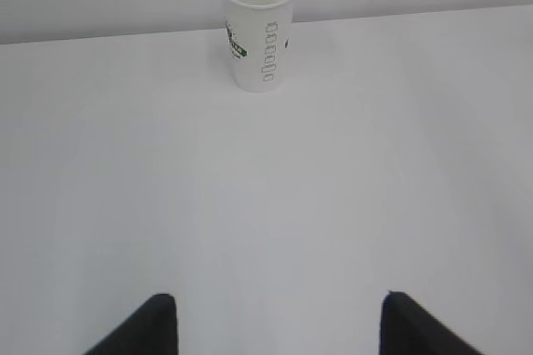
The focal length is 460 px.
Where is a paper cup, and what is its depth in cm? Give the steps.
Location: (258, 23)
Edge pixels: (230, 46), (287, 46)
Apparent size = 287 - 230 = 57 px
Physical size ≈ 6.3 cm
Distance = focal length * physical size / apparent size = 460 * 6.3 / 57 = 50.8 cm
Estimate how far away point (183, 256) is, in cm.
41.0
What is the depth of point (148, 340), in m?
0.096
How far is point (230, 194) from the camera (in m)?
0.454
